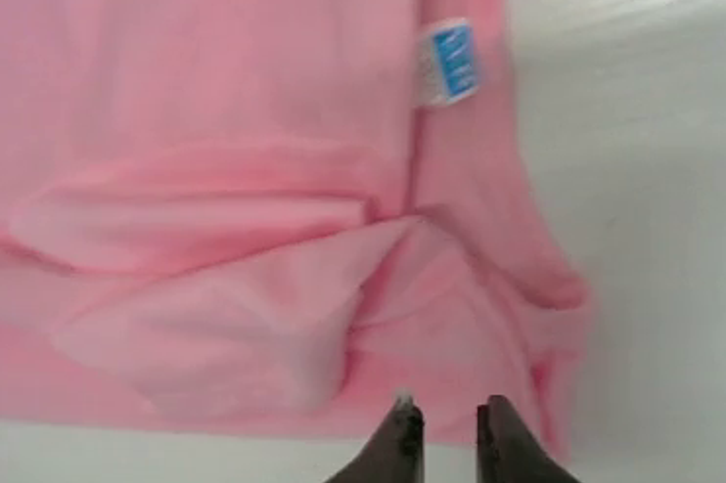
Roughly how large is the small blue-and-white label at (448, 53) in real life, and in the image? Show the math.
Real size ≈ 2.6 cm
Endpoints: (448, 20), (448, 104)
Size in pixels = 104 - 20 = 84 px
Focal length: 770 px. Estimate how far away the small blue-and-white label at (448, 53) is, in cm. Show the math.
Distance from the camera = focal length * real size / size in pixels = 770 * 2.6 / 84 = 23.8 cm
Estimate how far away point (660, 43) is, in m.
0.222
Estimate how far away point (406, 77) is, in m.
0.235
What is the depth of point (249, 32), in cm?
25.5
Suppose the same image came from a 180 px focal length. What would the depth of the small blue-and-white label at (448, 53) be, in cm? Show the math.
Distance from the camera = focal length * real size / size in pixels = 180 * 2.6 / 84 = 5.6 cm
